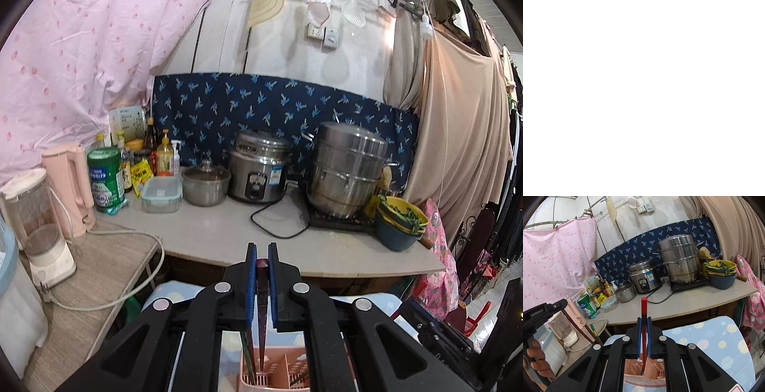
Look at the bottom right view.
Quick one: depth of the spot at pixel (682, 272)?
Estimated at 0.54 m.
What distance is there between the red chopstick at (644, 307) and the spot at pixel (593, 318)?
They're about 0.79 m apart.
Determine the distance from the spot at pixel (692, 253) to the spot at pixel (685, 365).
Best guess: 0.59 m.
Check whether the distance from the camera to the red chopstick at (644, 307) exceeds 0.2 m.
No
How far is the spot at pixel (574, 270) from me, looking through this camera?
I'd say 0.76 m.
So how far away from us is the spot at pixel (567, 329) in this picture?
It's about 0.50 m away.
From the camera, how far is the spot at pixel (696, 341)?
Depth: 0.29 m.
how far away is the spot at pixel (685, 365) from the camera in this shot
0.05 m from the camera.
